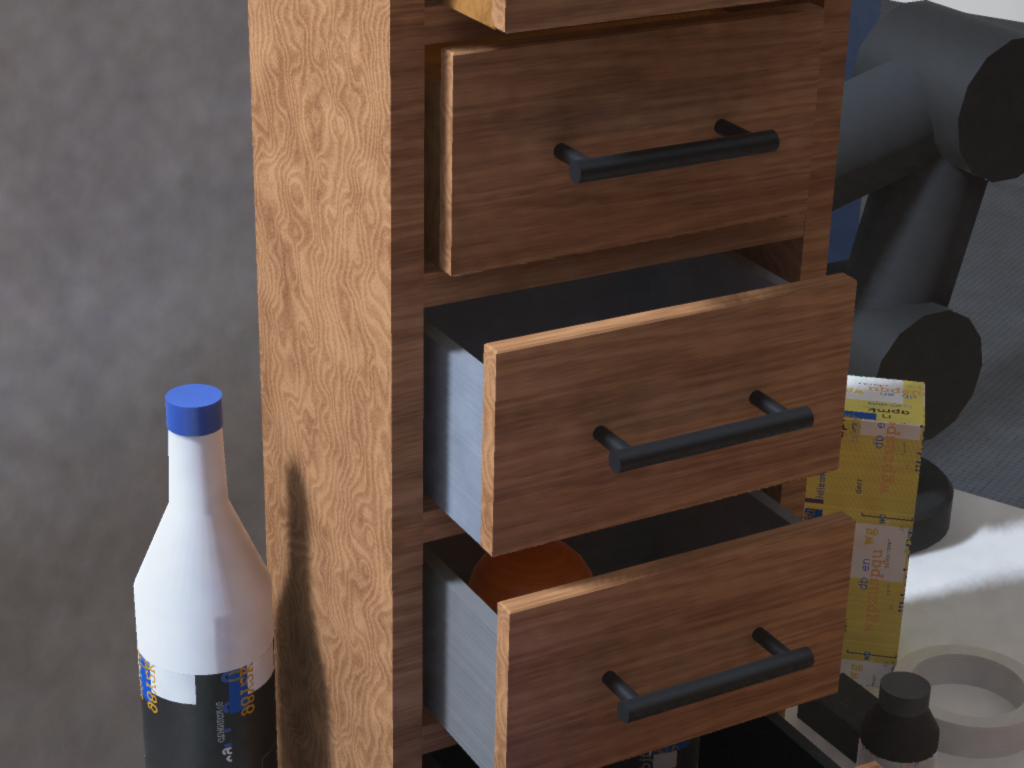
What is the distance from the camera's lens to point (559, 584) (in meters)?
1.083

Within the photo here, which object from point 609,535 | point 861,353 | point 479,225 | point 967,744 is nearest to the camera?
point 479,225

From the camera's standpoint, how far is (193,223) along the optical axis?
1.534 meters

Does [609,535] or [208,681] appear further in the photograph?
[609,535]

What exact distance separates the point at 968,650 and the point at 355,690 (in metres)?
0.488

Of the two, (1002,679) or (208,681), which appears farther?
(1002,679)

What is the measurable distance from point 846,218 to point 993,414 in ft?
1.935

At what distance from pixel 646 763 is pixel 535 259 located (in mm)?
322

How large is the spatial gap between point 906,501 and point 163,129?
0.604m

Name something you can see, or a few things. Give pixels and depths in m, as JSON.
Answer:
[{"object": "bottle", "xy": [900, 725], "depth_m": 1.189}]

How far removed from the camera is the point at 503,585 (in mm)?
1083

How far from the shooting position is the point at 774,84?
997mm

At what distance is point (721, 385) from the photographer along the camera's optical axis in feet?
3.262

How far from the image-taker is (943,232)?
4.809ft

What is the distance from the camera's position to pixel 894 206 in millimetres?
1469

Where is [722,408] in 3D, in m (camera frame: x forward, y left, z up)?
(1.000, -0.105, -0.012)

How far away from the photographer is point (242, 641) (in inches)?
43.16

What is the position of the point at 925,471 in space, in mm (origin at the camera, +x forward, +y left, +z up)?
(1591, -329, -70)
